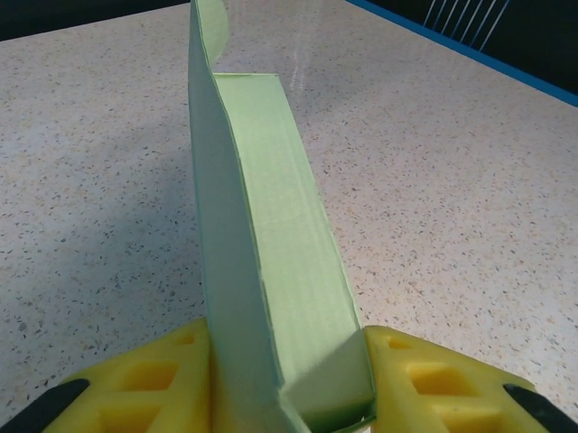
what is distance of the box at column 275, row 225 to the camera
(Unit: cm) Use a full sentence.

The estimated depth of the box at column 275, row 225 from the camera is 10.5 centimeters.

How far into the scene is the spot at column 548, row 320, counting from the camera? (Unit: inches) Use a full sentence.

The spot at column 548, row 320 has a depth from the camera of 10.1 inches.

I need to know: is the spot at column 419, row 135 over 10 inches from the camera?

Yes

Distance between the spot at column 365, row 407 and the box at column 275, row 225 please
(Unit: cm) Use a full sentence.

A string stretched from the spot at column 365, row 407 to the box at column 275, row 225 would measure 5.3 centimeters.

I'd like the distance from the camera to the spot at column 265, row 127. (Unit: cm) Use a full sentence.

The camera is separated from the spot at column 265, row 127 by 13.8 centimeters.

